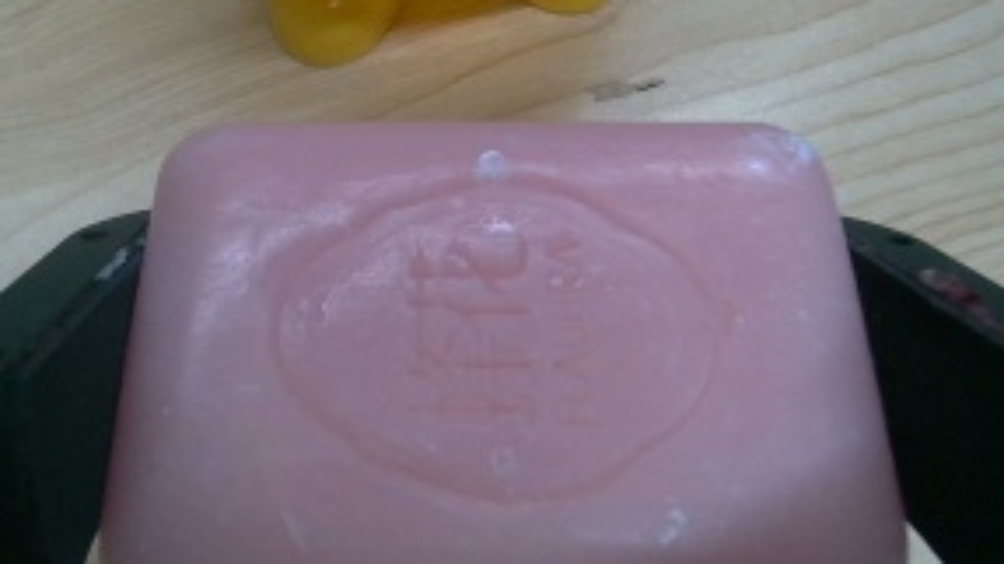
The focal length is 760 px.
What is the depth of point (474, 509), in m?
0.067
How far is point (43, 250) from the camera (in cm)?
15.4
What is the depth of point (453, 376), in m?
0.072
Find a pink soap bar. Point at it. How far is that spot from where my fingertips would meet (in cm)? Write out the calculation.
Where the fingertips would meet: at (475, 250), depth ≈ 11.2 cm
Pink soap bar: at (502, 401), depth ≈ 7.1 cm
Forward = object depth − fingertip depth = 7.1 − 11.2 = -4.1 cm
Right of the fingertips ≈ -0.1 cm
Down from the fingertips ≈ 1.2 cm
Straight-line distance = √(forward² + right² + down²) = √((-4.1)² + (-0.1)² + 1.2²) = 4.3 cm
